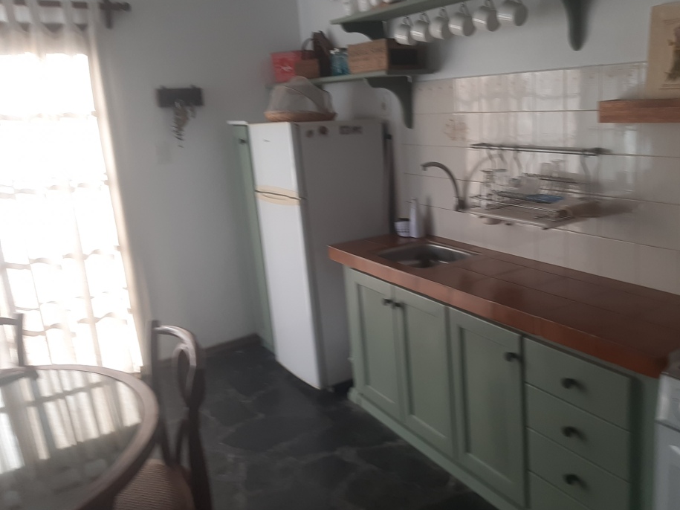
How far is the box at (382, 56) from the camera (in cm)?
275.4
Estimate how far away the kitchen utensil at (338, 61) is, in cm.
296.0
